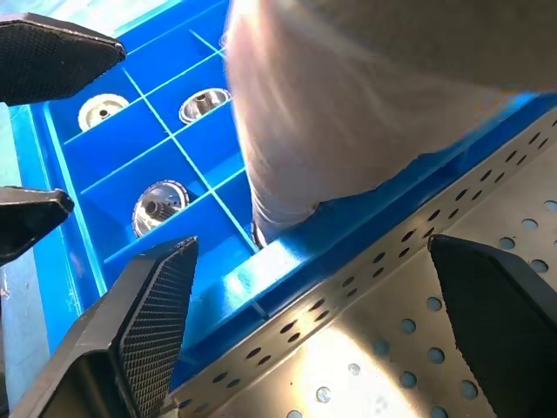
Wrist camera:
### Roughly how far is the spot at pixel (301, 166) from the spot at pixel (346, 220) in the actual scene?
0.041 m

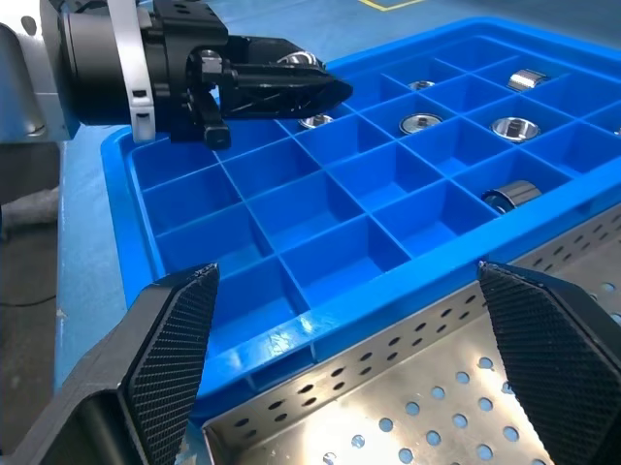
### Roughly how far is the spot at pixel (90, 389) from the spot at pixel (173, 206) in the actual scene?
0.223 m

